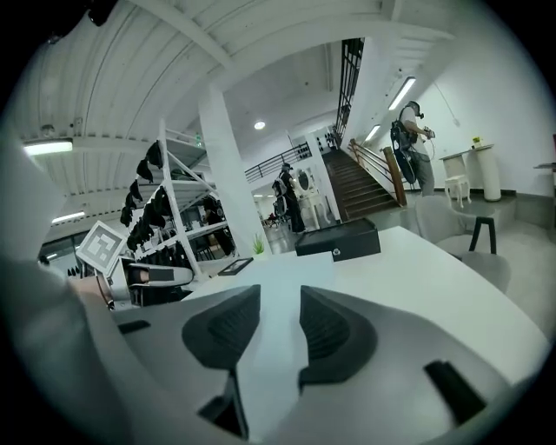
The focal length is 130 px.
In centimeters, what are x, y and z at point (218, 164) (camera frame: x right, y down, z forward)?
(-59.8, -56.5, 114.8)

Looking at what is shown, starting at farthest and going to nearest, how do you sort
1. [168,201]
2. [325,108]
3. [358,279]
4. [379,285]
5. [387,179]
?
[325,108] → [387,179] → [168,201] → [358,279] → [379,285]

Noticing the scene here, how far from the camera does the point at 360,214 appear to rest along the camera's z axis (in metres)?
2.803

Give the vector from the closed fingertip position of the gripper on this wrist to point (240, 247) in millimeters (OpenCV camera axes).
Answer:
(-388, 189, 1152)

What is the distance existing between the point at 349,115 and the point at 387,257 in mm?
4572

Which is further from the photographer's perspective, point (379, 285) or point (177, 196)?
point (177, 196)

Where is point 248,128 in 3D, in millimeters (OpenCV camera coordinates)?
(-1521, -4617, 5511)

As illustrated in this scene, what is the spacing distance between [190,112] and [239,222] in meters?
1.820

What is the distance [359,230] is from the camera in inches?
13.81

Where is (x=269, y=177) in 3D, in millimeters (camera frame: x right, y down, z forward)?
(-501, -2182, 6145)

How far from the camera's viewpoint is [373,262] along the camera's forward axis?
292mm

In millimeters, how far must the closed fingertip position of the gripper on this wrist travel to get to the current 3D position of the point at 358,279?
250

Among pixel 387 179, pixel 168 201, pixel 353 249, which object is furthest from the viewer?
pixel 387 179

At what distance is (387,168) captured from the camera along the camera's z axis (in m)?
2.527

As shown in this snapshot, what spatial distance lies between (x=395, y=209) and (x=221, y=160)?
3311mm

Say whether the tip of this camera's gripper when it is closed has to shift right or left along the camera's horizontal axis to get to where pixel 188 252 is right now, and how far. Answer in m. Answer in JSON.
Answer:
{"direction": "left", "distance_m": 0.659}

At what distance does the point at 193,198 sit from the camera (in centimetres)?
145.4

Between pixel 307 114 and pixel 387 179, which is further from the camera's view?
pixel 307 114

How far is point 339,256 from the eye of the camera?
36.1 cm

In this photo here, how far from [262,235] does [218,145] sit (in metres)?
1.030

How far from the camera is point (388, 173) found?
258.7 cm

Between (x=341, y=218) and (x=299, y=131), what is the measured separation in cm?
564.4

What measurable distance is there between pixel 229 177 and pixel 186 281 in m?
1.173

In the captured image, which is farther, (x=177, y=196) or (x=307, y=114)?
(x=307, y=114)

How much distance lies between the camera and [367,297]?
0.199 metres

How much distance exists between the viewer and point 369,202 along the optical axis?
290.1 centimetres

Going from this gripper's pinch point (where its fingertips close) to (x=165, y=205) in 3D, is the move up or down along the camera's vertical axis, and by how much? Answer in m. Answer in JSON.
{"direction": "up", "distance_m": 0.179}
